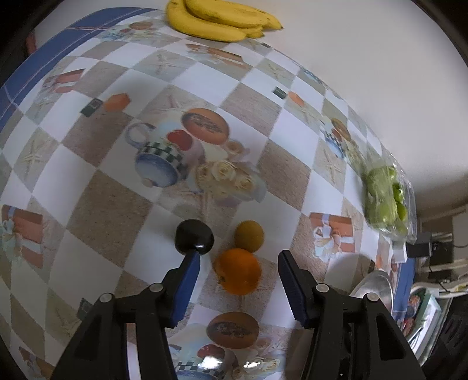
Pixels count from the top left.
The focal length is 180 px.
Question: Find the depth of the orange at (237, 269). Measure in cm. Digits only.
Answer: 12.2

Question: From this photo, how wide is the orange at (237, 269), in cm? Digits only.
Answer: 3.2

